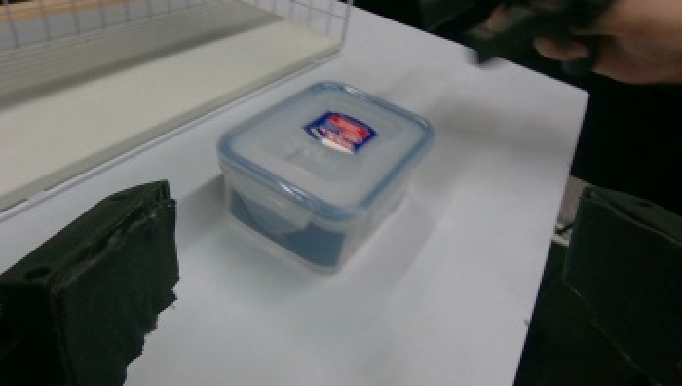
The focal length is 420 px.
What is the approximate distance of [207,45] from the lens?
39.3cm

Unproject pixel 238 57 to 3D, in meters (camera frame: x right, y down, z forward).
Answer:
(-0.095, -0.125, 0.387)

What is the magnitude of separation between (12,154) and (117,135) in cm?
5.7

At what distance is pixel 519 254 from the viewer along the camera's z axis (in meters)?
0.27

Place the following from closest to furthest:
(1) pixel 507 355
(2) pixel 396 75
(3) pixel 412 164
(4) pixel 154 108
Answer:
(1) pixel 507 355, (3) pixel 412 164, (4) pixel 154 108, (2) pixel 396 75

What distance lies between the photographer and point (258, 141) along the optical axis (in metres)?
0.23

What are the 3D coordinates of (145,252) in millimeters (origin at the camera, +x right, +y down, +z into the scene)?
(-37, 11, 79)

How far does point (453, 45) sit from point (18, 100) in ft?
1.57

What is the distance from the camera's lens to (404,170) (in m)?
0.24

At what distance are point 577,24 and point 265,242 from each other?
23.9 centimetres

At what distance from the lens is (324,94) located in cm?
28.7

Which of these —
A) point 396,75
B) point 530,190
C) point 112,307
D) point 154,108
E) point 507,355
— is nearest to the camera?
point 112,307

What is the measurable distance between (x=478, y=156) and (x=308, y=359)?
233 mm

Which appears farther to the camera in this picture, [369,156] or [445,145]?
[445,145]

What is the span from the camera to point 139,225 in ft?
0.25

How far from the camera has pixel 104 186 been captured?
0.25m

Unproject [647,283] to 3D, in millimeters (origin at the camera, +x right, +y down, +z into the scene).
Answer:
(53, 16, 74)

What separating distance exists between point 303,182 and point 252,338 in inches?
3.05

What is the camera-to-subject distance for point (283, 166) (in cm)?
21.7

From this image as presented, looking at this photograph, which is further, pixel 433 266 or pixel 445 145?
pixel 445 145

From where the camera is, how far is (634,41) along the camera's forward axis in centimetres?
29.3

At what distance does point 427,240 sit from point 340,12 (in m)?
0.41

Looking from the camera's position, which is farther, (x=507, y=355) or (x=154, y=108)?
(x=154, y=108)
